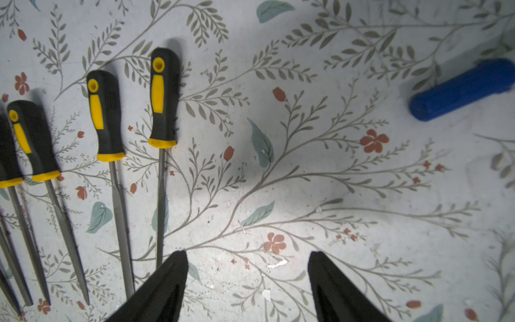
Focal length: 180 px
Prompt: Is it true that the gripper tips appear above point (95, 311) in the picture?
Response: yes

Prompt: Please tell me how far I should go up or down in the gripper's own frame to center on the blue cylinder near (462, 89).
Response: up 7.6 centimetres

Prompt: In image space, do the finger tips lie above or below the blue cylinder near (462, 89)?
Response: below

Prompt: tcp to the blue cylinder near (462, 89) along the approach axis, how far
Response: ~3.4 centimetres

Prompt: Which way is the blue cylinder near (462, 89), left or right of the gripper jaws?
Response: right

